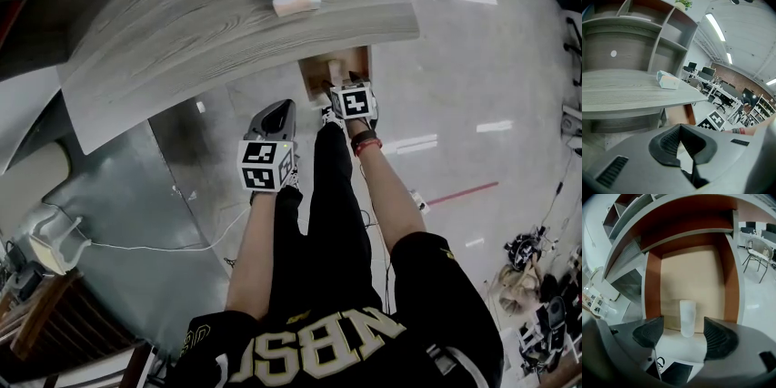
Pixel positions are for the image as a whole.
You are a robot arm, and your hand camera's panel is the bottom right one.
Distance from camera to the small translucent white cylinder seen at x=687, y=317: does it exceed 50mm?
yep
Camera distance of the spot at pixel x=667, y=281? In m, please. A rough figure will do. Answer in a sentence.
Seen from the camera, the spot at pixel x=667, y=281 lies at a depth of 0.15m.
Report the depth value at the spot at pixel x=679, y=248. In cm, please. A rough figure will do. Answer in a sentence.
Relative to the camera, the spot at pixel x=679, y=248 sits at a depth of 14cm.
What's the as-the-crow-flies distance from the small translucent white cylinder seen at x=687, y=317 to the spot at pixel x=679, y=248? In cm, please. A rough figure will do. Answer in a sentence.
Measured in 3D, the distance from the small translucent white cylinder seen at x=687, y=317 to the spot at pixel x=679, y=248 is 17cm.
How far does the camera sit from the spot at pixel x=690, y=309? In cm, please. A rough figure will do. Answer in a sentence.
The estimated depth of the spot at pixel x=690, y=309 from the camera is 10cm.
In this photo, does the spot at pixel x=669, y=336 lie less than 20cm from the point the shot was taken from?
yep
